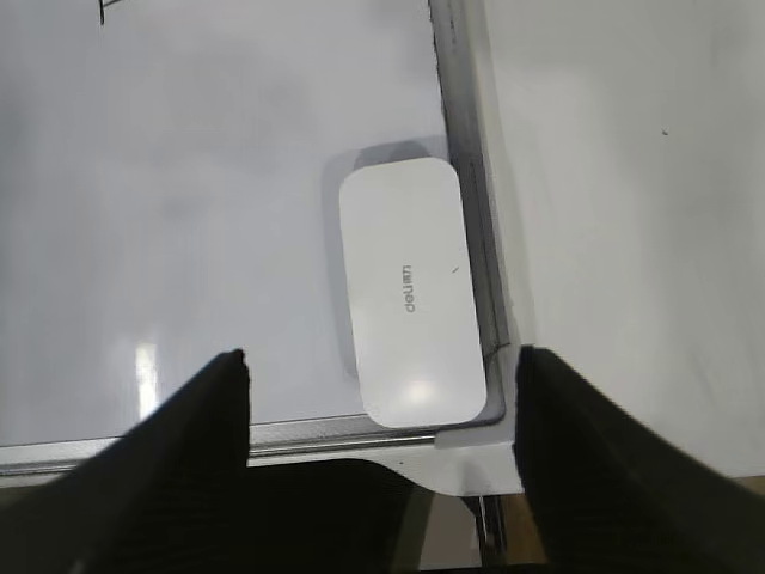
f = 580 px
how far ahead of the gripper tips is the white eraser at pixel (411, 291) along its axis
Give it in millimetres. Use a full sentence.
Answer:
The gripper's remaining advance to be level with the white eraser at pixel (411, 291) is 153 mm.
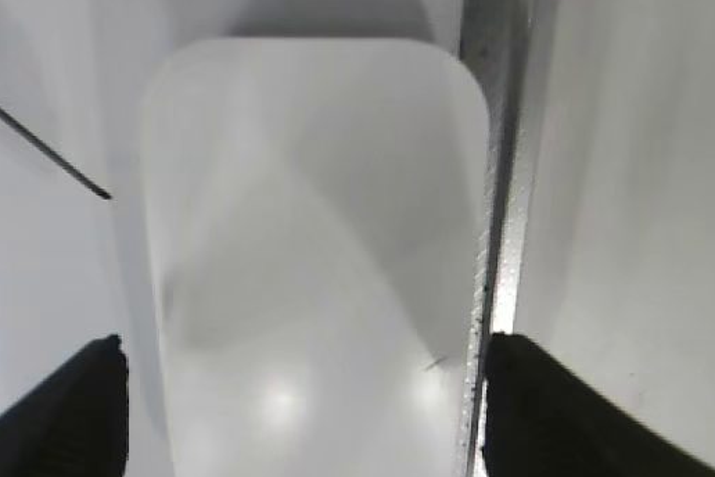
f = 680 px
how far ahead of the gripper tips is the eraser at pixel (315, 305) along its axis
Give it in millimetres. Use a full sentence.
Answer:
The gripper's remaining advance to be level with the eraser at pixel (315, 305) is 21 mm.
